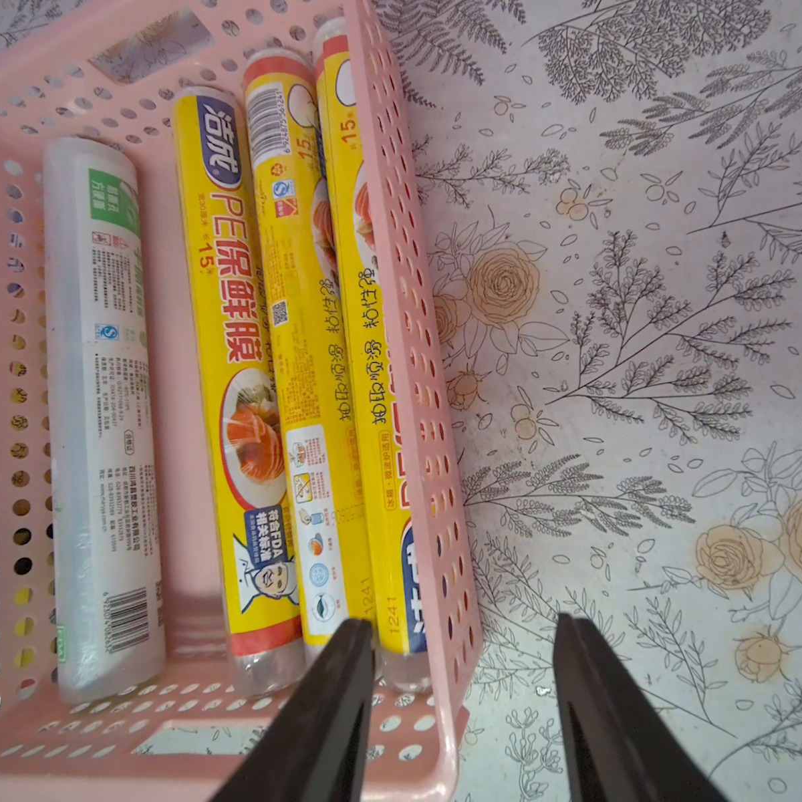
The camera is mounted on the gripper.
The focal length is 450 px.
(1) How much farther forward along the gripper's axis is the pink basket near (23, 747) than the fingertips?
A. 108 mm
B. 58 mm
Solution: B
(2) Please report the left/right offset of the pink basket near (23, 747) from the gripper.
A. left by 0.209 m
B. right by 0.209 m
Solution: A
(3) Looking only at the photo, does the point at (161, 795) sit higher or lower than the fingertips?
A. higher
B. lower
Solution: B
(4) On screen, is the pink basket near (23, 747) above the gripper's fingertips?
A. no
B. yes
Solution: A
